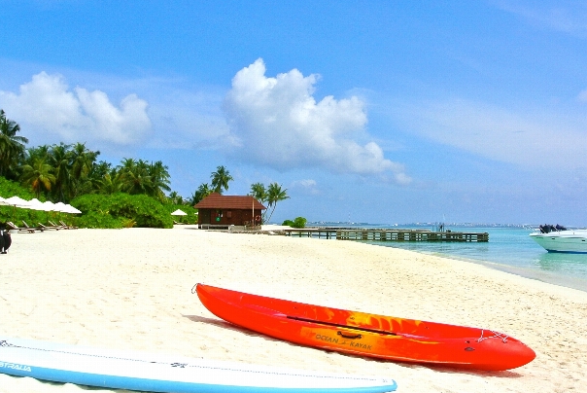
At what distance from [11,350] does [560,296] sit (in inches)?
511

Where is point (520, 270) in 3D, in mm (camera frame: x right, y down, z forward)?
(10495, 3450, 24089)

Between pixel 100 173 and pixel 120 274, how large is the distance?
176ft

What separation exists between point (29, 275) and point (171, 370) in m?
7.53

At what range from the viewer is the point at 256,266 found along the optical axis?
50.3ft

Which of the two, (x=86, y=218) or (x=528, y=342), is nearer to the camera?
(x=528, y=342)

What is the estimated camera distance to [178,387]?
4267mm

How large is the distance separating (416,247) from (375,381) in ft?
141

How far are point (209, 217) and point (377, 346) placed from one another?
4438cm

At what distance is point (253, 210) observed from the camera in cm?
4995

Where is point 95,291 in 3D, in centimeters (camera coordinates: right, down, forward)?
(-323, 157, 898)

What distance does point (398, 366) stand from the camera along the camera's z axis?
6.18 m

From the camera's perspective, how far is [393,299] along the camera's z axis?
38.0ft

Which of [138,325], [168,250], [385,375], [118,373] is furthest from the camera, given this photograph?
[168,250]

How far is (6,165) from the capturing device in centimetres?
4540

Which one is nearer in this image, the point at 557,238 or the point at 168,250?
the point at 168,250

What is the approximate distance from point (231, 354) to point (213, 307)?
1816 mm

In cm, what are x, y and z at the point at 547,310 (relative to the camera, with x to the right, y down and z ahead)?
(541, 243, 1103)

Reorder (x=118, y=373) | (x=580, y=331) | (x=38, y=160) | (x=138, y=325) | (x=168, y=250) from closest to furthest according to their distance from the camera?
(x=118, y=373), (x=138, y=325), (x=580, y=331), (x=168, y=250), (x=38, y=160)

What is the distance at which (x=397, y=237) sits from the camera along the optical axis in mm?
57323

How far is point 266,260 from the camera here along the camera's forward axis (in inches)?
689

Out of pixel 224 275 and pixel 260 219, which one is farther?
pixel 260 219

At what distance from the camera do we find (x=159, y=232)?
3074cm
